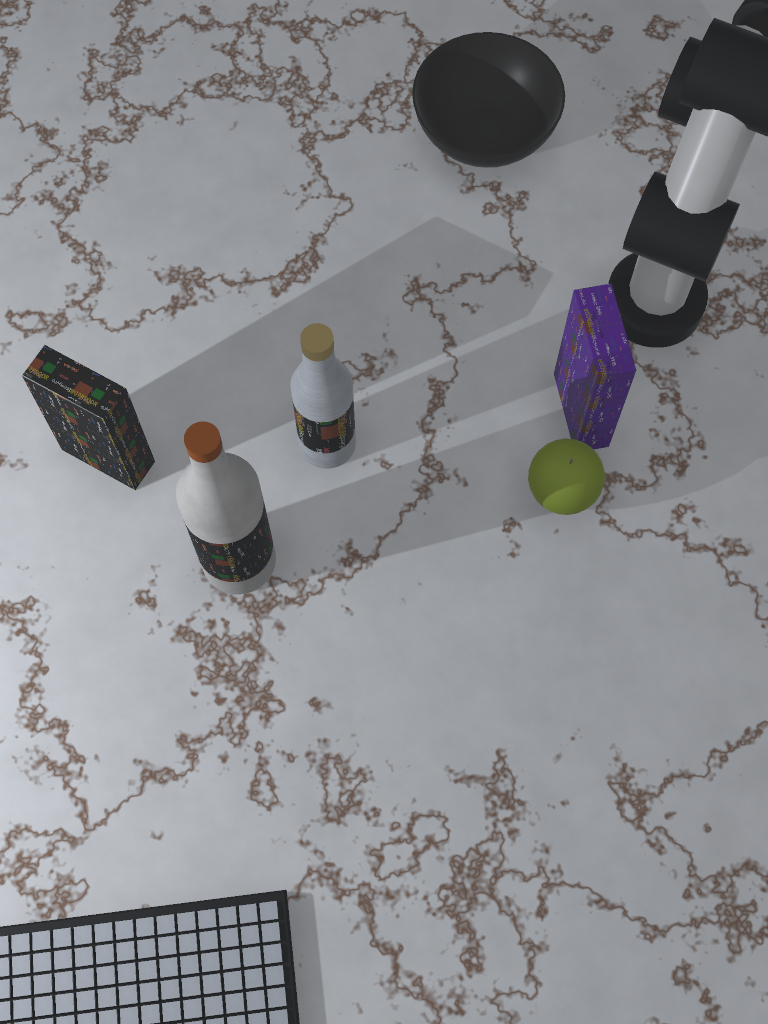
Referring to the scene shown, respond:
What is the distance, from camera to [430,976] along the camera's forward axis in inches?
50.60

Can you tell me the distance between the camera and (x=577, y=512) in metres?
1.417

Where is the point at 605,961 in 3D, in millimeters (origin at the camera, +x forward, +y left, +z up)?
(1289, -204, -414)

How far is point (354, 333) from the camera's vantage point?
5.009 feet

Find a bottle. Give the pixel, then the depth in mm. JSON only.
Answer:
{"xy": [323, 401], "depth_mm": 1330}

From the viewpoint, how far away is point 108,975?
1.271m

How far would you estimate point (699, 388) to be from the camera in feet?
4.925

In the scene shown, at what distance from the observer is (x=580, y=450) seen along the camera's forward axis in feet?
4.597

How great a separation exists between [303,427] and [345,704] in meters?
0.277

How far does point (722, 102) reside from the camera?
128.5 centimetres

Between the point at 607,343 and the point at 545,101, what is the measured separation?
0.417 meters

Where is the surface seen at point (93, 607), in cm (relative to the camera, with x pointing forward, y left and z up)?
(141.5, 29.3, -9.6)

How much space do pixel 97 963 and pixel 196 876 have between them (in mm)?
117

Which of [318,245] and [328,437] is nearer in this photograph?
[328,437]

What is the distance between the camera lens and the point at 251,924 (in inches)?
50.75

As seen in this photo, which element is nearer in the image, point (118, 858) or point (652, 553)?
point (118, 858)

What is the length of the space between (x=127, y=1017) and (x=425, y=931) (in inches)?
11.00
